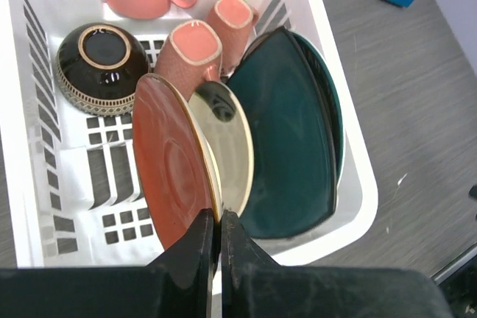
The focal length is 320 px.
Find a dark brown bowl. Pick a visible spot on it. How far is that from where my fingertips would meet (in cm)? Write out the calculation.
Where the fingertips would meet: at (214, 217), depth ≈ 14.9 cm
Dark brown bowl: at (102, 64), depth ≈ 33.6 cm
Forward = object depth − fingertip depth = 33.6 − 14.9 = 18.7 cm
Right of the fingertips ≈ -12.3 cm
Down from the fingertips ≈ -13.9 cm
Total distance = √(forward² + right² + down²) = √(18.7² + (-12.3)² + (-13.9)²) = 26.3 cm
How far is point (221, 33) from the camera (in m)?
0.366
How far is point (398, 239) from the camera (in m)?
0.484
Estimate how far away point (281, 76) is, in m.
0.283
